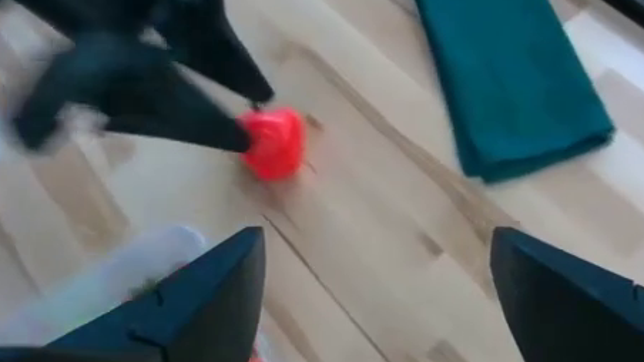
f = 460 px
Need to know if the spot at pixel 66,99 is further from the camera than the spot at pixel 580,218.
Options: Yes | No
Answer:
No
Need to know if the spot at pixel 53,262 is further from the camera than the spot at pixel 629,210.
Options: Yes | No
Answer:
Yes
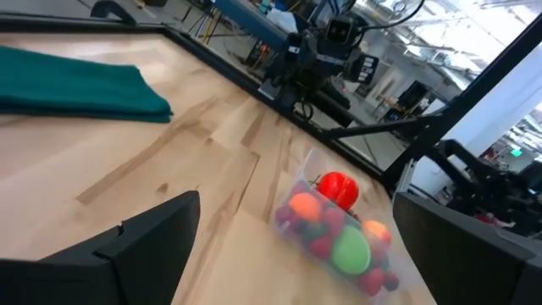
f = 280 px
Need to know if the spot at pixel 409,71 is further from the camera than the spot at pixel 30,190.
Options: Yes | No
Answer:
Yes
Need to know if the spot at pixel 458,74 is further from the camera than the spot at pixel 223,202.
Options: Yes | No
Answer:
Yes
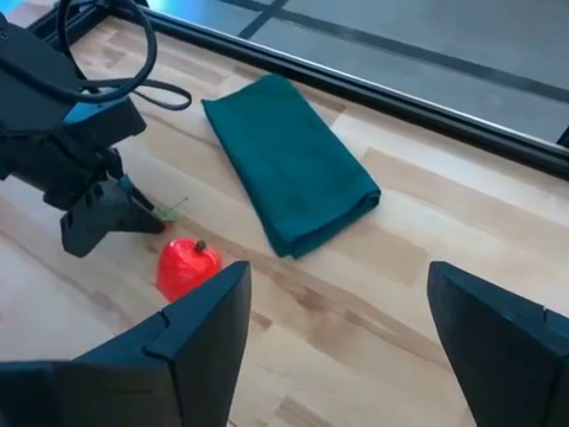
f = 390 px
Need to know if the spot at pixel 257,249 is further from the camera than the spot at pixel 95,33.
Options: No | Yes
Answer:
No
Need to know if the spot at pixel 379,320 is further from the camera than the spot at pixel 383,58.
Options: Yes | No
Answer:
No
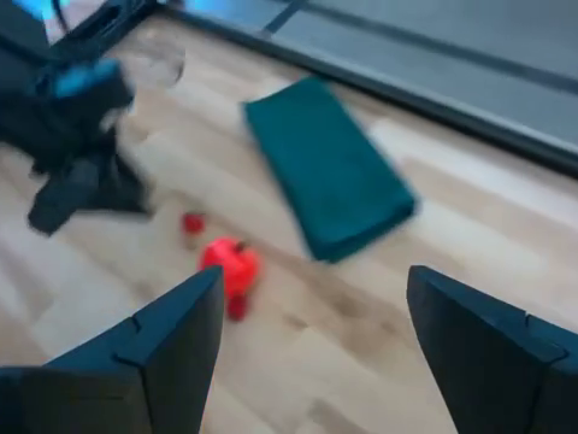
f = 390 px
Need to know if the spot at pixel 101,230 is further from the camera than the spot at pixel 4,398.
Options: No | Yes
Answer:
Yes
Need to know if the spot at pixel 306,308 is further from the camera than the spot at pixel 281,121.
Options: No | Yes
Answer:
No
